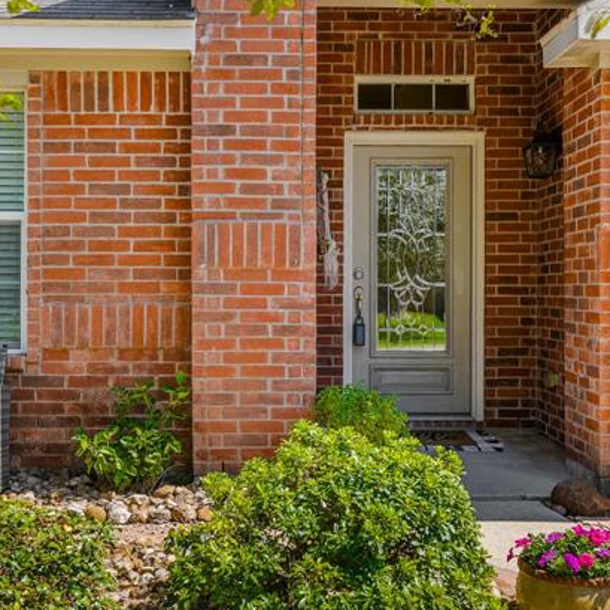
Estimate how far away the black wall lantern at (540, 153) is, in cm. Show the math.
Endpoints: (542, 129), (542, 179)
Real span ≈ 37.4 cm
Apparent span = 179 - 129 = 50 px
Focal length ≈ 880 px
Distance from the camera = focal length * real span / apparent span = 880 * 37.4 / 50 = 658.2 cm
